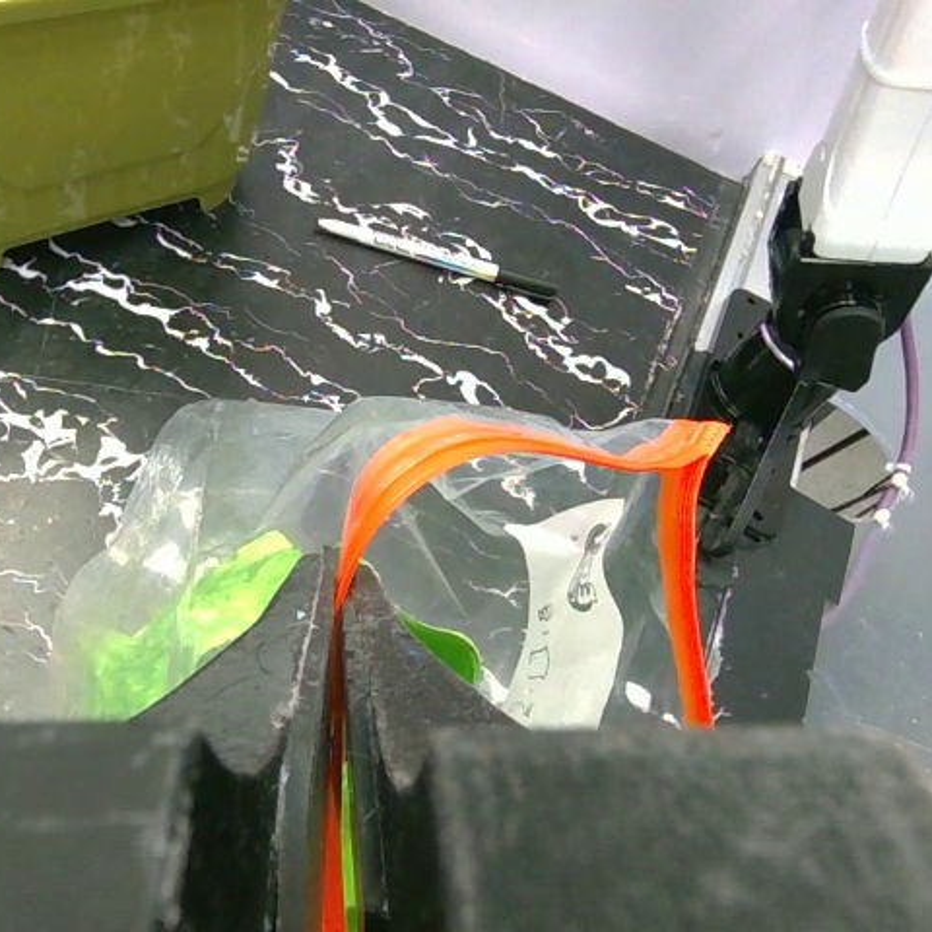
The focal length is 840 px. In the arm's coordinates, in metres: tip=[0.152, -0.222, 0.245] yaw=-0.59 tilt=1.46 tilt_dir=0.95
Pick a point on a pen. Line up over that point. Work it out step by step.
Pen: pixel (406, 247)
Where the gripper would land: (208, 828)
Offset right in the image ~ 0.093 m
Offset up in the image ~ 0.359 m
Image right, in the arm's axes = (cos(yaw), sin(yaw)) = (cos(-0.59), sin(-0.59)) = (0.831, -0.556)
Image up, in the arm's axes = (-sin(yaw), cos(yaw)) = (0.556, 0.831)
Move = offset right * image right + offset up * image up = 0.093 * (0.831, -0.556) + 0.359 * (0.556, 0.831) = (0.277, 0.247) m
New position = tip + move = (0.152, -0.222) + (0.277, 0.247) = (0.429, 0.025) m
Length of the move = sqrt(0.277**2 + 0.247**2) = 0.371 m
Lined up before moving (within 0.02 m)? 0.371 >= 0.02, so no
